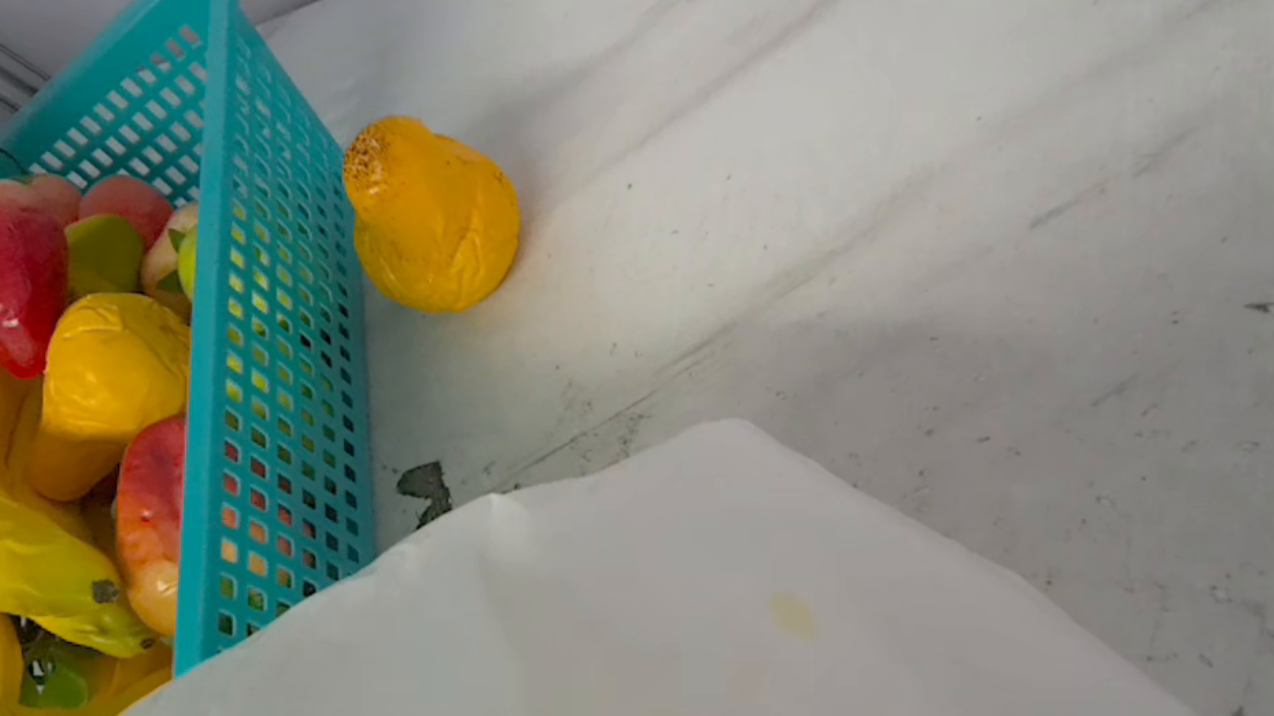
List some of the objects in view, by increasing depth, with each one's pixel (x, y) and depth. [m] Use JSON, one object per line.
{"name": "red apple", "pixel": [150, 503], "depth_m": 0.300}
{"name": "red apple", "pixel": [139, 201], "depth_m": 0.442}

